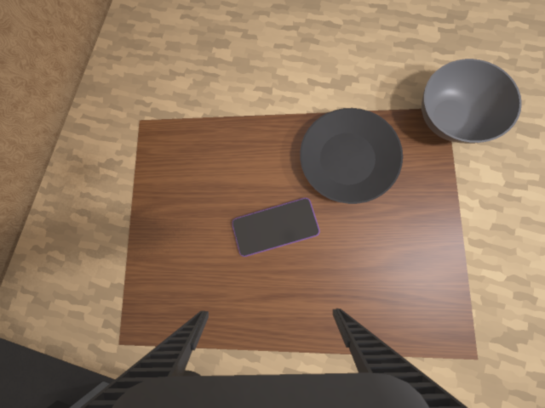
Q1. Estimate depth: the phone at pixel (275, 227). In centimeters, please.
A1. 39.0 cm

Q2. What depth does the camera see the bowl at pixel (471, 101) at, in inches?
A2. 15.6 in

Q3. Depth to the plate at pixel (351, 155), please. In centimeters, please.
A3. 40.2 cm

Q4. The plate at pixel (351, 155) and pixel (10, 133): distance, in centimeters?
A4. 62.7 cm

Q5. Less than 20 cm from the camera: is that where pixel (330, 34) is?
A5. No

